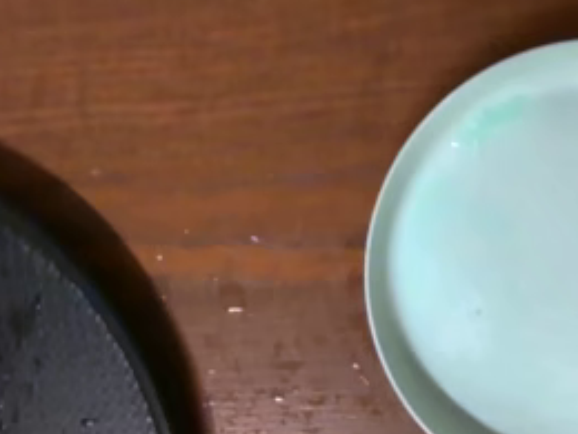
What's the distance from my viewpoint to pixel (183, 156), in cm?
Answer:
Pixel (183, 156) appears at a camera distance of 34 centimetres.
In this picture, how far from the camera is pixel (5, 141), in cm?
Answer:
The z-distance from the camera to pixel (5, 141) is 36 centimetres.
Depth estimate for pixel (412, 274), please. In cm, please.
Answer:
Pixel (412, 274) has a depth from the camera of 32 centimetres.
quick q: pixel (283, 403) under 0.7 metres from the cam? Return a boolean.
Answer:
True
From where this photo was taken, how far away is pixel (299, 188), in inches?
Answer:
Seen from the camera, pixel (299, 188) lies at a depth of 13 inches.
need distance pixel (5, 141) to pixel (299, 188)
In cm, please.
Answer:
Straight-line distance, pixel (5, 141) to pixel (299, 188): 14 centimetres.
